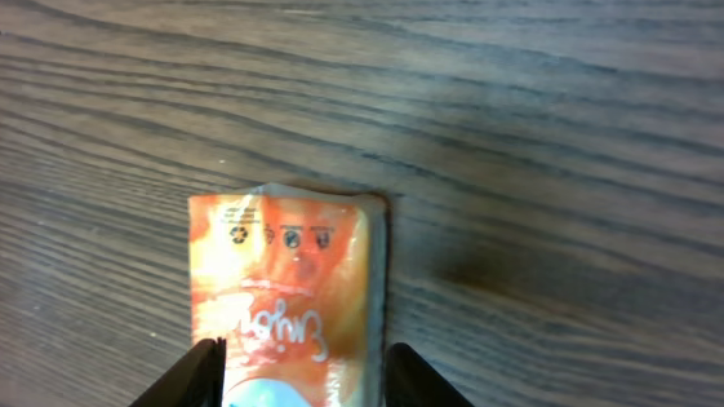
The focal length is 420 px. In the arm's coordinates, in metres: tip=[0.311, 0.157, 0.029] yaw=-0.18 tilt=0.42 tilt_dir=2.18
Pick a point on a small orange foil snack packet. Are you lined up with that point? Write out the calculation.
Small orange foil snack packet: at (287, 242)
Where the gripper would land: (320, 340)
Gap right in the picture ≈ -0.009 m
Gap up in the picture ≈ 0.025 m
Picture right, in the arm's axes = (cos(yaw), sin(yaw)) = (cos(-0.18), sin(-0.18)) = (0.984, -0.179)
Picture up, in the arm's axes = (-sin(yaw), cos(yaw)) = (0.179, 0.984)
Move = gap right × picture right + gap up × picture up = -0.009 × (0.984, -0.179) + 0.025 × (0.179, 0.984) = (-0.004, 0.026) m
Target = tip + move = (0.311, 0.157) + (-0.004, 0.026) = (0.307, 0.183) m
Length of the move = √((-0.004)² + 0.026²) = 0.026 m
Lined up (within 0.02 m)? 0.026 ≥ 0.02, so no
